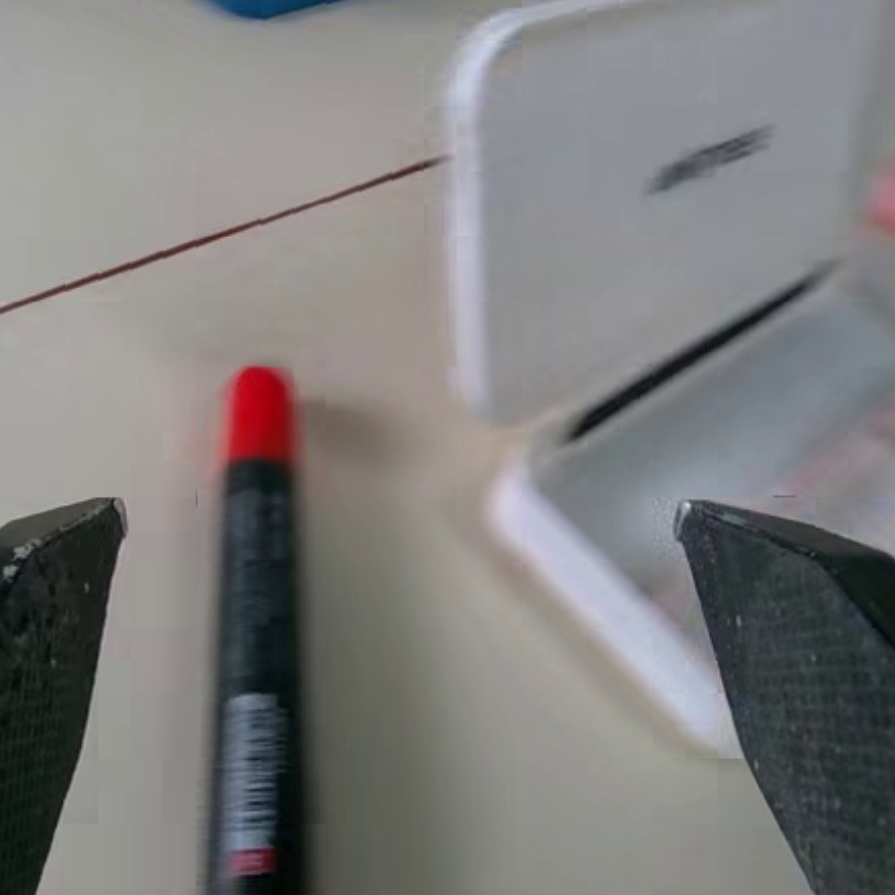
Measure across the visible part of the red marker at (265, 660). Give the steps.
Actual span: about 1.7 cm
Edges: (217, 660), (300, 660)
Apparent span = 300 - 217 = 83 px
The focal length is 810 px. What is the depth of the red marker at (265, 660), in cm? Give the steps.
Depth = focal length * actual span / apparent span = 810 * 1.7 / 83 = 16.6 cm
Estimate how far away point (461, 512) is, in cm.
21.0
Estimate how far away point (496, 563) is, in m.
0.202
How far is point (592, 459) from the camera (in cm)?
22.5
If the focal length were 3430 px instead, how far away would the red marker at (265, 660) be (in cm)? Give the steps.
Depth = focal length * actual span / apparent span = 3430 * 1.7 / 83 = 70.3 cm
